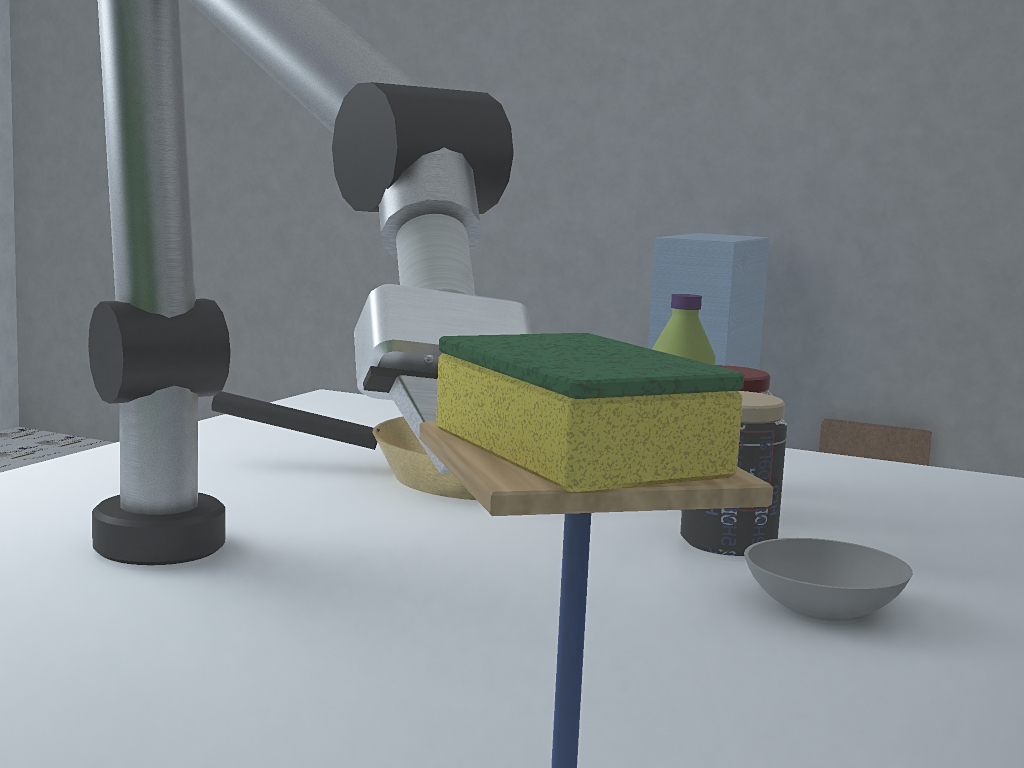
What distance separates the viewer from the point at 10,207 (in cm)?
480.9

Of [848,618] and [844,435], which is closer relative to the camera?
[848,618]

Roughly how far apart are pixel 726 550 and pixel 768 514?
0.153 ft

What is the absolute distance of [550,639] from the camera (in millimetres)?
838

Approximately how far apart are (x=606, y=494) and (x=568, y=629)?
0.276 ft

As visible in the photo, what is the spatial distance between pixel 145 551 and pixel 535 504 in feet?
2.064

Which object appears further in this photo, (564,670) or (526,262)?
(526,262)

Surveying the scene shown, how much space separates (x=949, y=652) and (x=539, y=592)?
29.2 centimetres

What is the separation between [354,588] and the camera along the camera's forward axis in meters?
0.922

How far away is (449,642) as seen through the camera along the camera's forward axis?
0.825m

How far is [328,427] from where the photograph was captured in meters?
1.267

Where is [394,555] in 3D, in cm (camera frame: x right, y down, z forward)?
(-9.5, 13.9, 100.5)

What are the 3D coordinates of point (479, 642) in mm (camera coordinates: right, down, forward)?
(-22, 172, 827)

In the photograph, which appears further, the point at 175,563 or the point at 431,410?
the point at 175,563

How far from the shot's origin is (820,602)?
0.875 metres

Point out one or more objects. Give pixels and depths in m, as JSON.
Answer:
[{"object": "bowl", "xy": [827, 571], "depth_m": 0.969}]

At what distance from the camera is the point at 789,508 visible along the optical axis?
1206mm

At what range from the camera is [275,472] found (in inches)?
49.50
